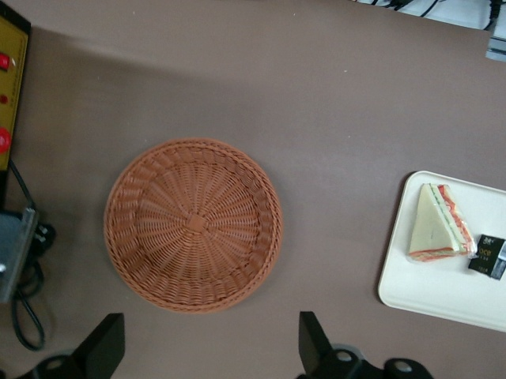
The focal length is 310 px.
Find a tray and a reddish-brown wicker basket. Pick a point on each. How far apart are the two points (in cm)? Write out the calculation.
Tray: at (441, 288), depth ≈ 59.2 cm
Reddish-brown wicker basket: at (194, 223), depth ≈ 54.4 cm
Difference in the image plane ≈ 48.9 cm
Depth difference = 59.2 − 54.4 = 4.8 cm
Total distance = √(difference in the image plane² + depth difference²) = √(48.9² + 4.8²) = 49.1 cm
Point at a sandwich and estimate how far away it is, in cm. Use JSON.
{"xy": [441, 234], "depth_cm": 51.2}
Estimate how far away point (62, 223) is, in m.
0.545
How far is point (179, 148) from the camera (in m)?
0.507
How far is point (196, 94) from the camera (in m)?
0.547
